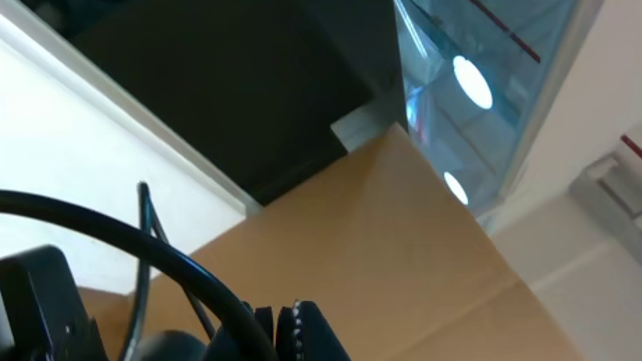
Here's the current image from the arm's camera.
- Say the depth of point x=637, y=135. Use mm.
- 2814 mm.
- For this image, is point x=347, y=303 less than 700 mm away from the camera?
- Nope.
- please estimate depth for point x=385, y=87
Use mm.
- 1061 mm.
- Point x=45, y=74: less than 1000 mm from camera?
- Yep.
- At what distance from the camera does point x=151, y=131 appear? Use mm.
- 659 mm.
